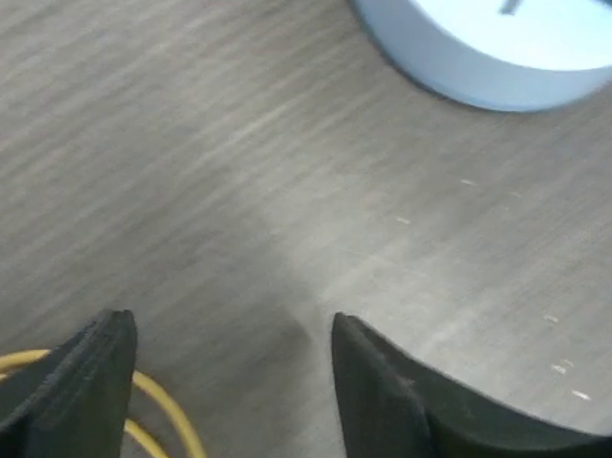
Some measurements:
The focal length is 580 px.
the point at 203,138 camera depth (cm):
17.2
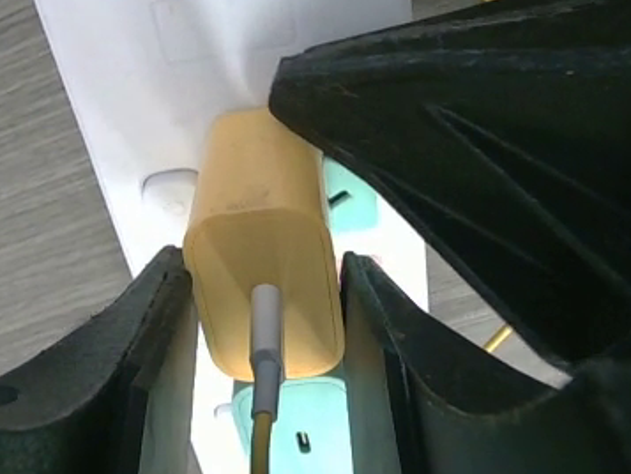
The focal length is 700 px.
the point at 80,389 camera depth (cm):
7.3
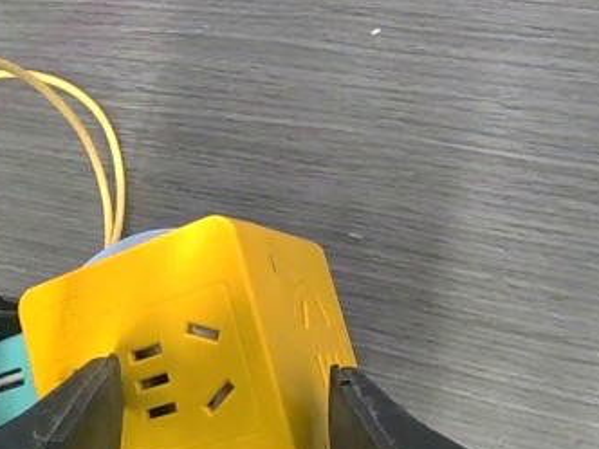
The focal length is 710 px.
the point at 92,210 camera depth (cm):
25.4
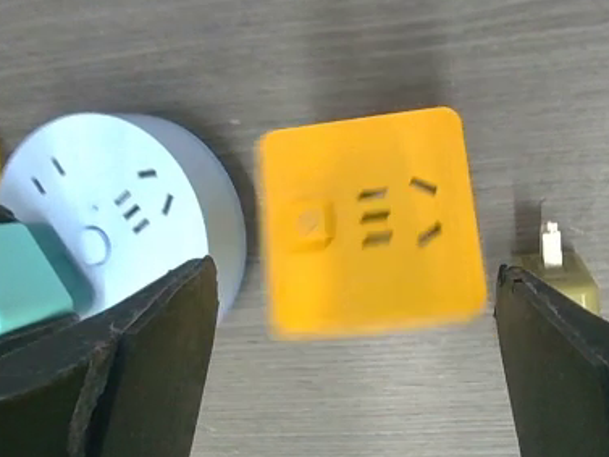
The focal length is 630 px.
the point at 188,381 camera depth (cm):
13.0
